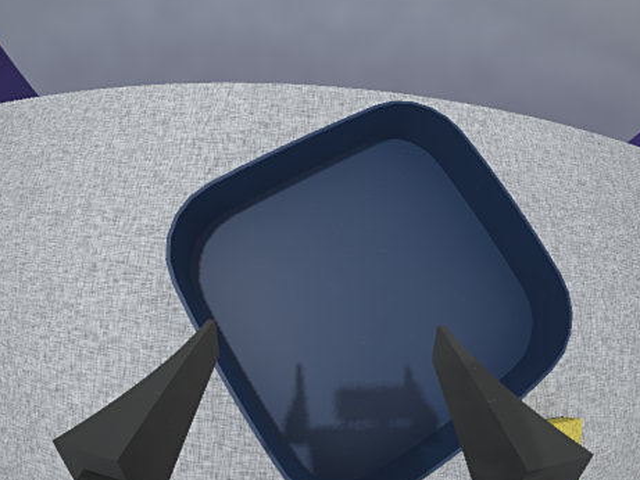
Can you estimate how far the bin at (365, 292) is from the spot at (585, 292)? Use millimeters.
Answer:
approx. 285 mm
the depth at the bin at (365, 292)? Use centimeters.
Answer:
approx. 35.3 cm
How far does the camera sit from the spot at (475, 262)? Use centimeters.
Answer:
approx. 37.1 cm
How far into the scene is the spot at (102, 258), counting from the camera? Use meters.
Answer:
approx. 0.345 m
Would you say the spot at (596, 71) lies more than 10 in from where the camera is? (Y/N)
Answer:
Y
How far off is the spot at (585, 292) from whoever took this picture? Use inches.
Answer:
approx. 14.7 in
